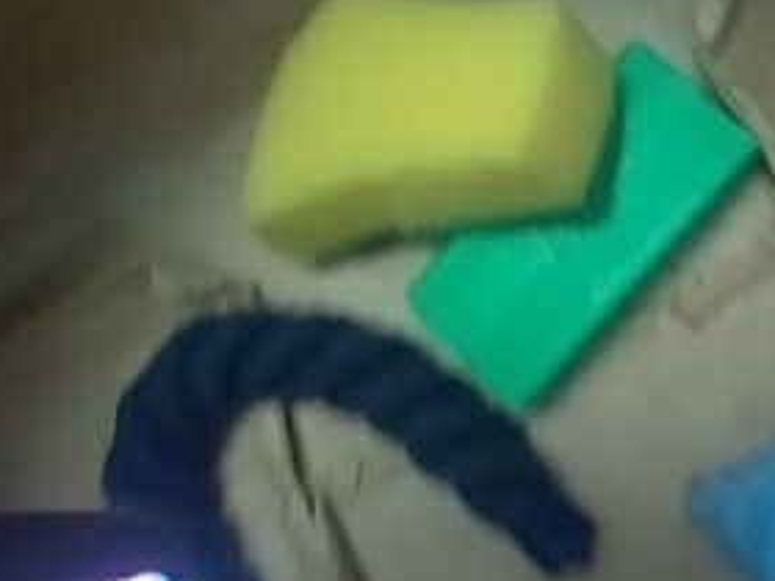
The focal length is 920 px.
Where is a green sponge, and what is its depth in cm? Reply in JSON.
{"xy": [518, 297], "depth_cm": 15.5}
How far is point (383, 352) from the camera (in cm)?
15.6
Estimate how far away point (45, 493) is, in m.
0.17
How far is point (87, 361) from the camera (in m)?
0.17
